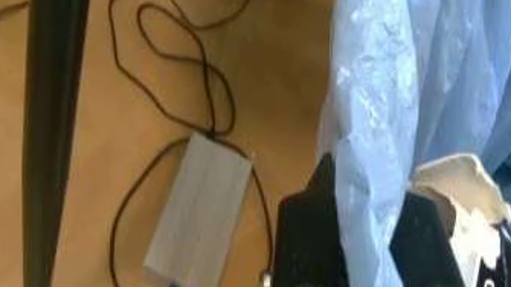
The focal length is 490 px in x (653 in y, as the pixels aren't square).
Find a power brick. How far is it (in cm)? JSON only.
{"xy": [199, 219], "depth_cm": 92.3}
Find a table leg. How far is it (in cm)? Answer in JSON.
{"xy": [52, 74], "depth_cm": 42.4}
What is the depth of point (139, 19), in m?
1.115
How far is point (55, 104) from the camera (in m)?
0.445
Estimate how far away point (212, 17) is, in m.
1.190
